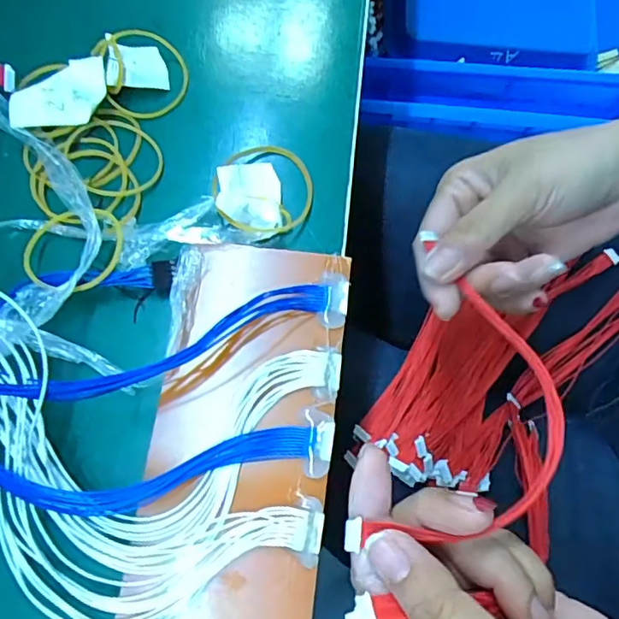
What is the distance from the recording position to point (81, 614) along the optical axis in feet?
0.671

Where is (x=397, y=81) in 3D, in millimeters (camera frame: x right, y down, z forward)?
(110, -284, 690)

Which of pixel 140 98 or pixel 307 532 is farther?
pixel 140 98

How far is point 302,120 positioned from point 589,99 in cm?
56.4

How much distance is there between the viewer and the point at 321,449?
0.722 ft

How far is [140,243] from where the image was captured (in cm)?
24.8

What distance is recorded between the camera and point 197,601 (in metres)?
0.207

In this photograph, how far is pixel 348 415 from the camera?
1.123 feet

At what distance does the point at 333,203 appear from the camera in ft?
0.880

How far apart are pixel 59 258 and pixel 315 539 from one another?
0.557ft

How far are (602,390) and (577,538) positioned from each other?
121mm

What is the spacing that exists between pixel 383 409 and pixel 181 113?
8.10 inches

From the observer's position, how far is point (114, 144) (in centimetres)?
27.3

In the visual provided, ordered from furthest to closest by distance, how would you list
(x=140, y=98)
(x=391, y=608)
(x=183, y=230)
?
(x=140, y=98) > (x=183, y=230) > (x=391, y=608)

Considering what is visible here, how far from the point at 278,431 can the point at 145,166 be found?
0.474 feet

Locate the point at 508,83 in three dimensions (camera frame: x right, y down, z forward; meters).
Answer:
(0.245, -0.279, 0.681)

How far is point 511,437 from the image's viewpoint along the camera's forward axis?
332mm

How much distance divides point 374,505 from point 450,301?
4.23 inches

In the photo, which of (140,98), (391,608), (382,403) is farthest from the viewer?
(382,403)

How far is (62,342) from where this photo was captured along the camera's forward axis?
0.239 metres

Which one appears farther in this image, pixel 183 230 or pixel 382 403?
pixel 382 403

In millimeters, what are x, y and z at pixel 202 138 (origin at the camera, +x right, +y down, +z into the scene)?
(-54, -86, 277)

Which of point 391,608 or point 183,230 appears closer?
point 391,608
